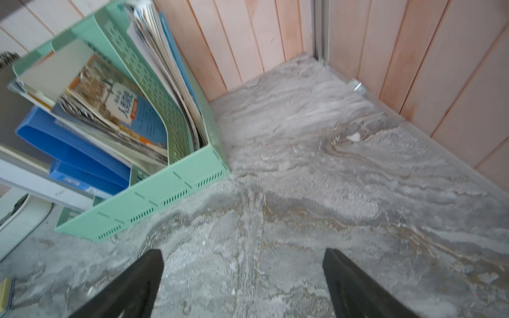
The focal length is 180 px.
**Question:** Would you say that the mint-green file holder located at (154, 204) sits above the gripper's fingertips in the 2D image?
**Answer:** Yep

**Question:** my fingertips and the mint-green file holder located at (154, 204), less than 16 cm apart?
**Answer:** Nope

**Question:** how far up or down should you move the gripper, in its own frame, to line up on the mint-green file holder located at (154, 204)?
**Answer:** 15.2 cm down

